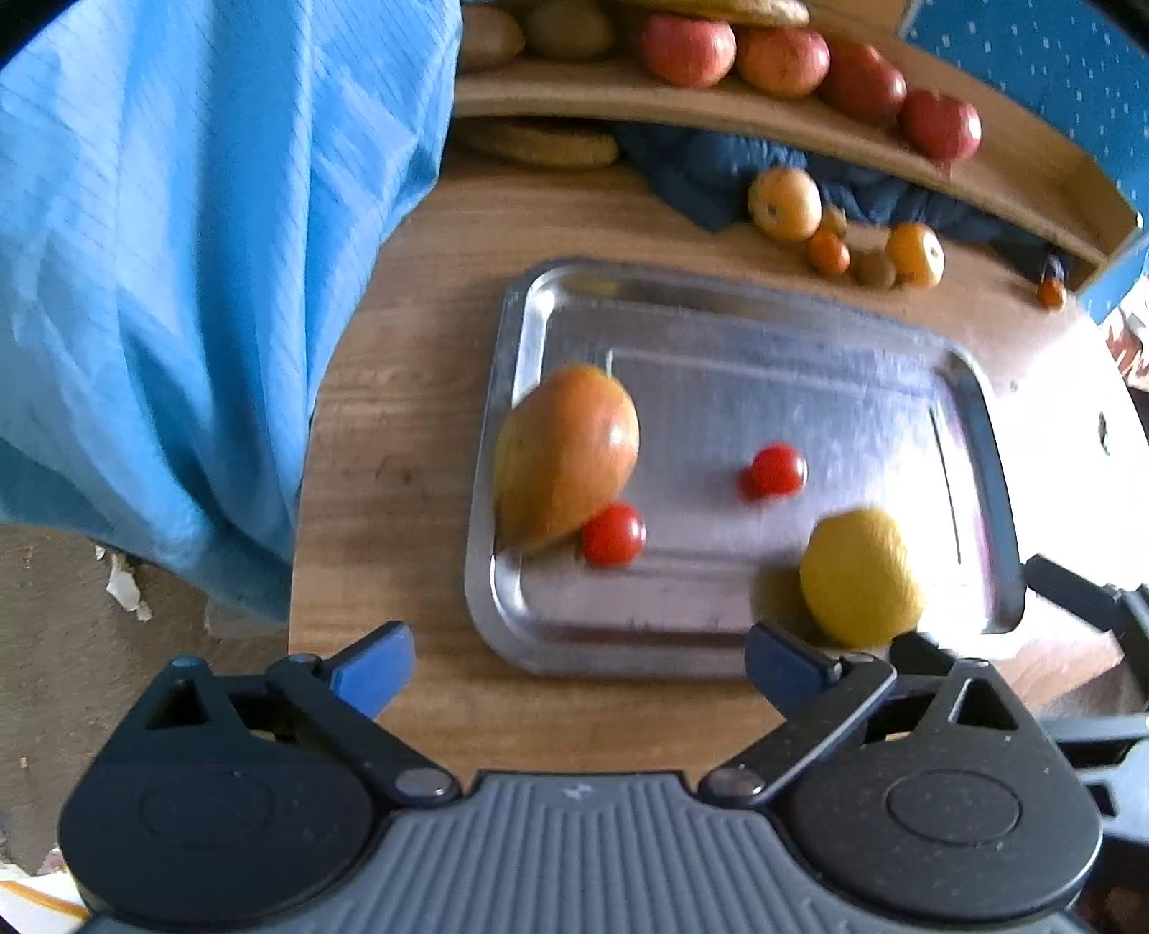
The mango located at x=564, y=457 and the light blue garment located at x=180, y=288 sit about 0.174 m from each other.
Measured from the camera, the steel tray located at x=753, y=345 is 0.271 m away.
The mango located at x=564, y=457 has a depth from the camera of 0.185 m.
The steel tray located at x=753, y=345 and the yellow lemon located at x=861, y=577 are 0.145 m apart.
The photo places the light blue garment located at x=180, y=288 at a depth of 0.159 m.
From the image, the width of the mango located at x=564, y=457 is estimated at 0.067 m.
